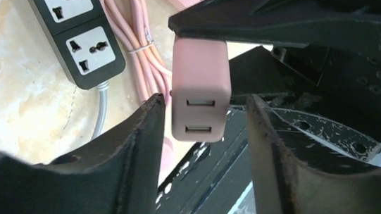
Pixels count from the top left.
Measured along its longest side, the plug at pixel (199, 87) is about 5 cm.
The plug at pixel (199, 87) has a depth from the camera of 13 cm.
